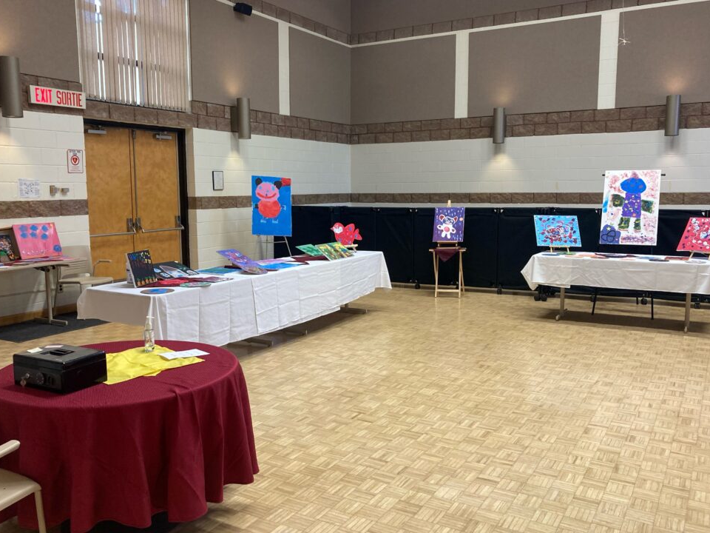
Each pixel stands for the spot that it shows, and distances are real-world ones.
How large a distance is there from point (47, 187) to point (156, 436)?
5411 millimetres

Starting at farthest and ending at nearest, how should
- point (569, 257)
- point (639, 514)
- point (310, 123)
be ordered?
point (310, 123)
point (569, 257)
point (639, 514)

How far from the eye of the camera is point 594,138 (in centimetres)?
979

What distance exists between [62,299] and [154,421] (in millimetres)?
5564

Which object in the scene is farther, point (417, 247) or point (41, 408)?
point (417, 247)

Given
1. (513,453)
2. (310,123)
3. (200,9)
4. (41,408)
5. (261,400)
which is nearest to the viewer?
(41,408)

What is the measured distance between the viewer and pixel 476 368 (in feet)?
16.9

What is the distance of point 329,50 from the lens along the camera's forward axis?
1124cm

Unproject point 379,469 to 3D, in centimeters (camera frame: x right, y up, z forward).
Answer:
(13, -111, 326)

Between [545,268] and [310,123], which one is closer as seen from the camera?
[545,268]

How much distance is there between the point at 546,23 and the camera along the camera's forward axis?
394 inches

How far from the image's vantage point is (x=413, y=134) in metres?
11.3

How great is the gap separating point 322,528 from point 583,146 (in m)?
8.78

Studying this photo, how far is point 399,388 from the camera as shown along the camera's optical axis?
181 inches

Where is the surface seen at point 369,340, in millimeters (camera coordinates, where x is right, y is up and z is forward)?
(146, -752, 6102)

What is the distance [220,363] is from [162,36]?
6.68 meters

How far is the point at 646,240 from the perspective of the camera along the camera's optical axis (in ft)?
23.2

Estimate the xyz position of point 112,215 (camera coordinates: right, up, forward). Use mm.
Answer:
(-3165, 662, 7727)

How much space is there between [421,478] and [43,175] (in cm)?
563

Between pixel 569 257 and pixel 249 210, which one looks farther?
pixel 249 210

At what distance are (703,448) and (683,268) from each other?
3148mm

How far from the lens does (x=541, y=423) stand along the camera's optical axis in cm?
392

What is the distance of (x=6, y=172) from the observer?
6.30m
